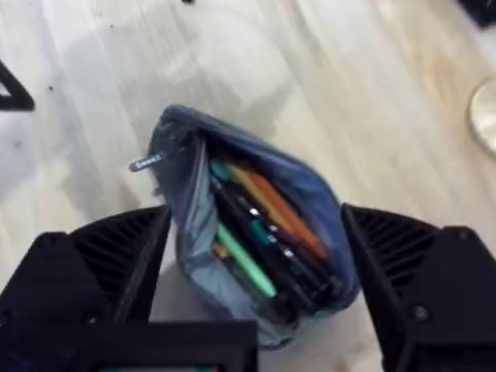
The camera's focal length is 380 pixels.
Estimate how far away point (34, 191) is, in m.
0.359
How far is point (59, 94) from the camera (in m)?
0.390
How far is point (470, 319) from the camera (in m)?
0.119
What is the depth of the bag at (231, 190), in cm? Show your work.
True size ≈ 21.0 cm
Endpoints: (179, 105), (313, 323)
Size in pixels = sqrt((313 - 179)^2 + (323 - 105)^2) = 256 px
Distance = focal length * true size / size in pixels = 380 * 21.0 / 256 = 31.2 cm
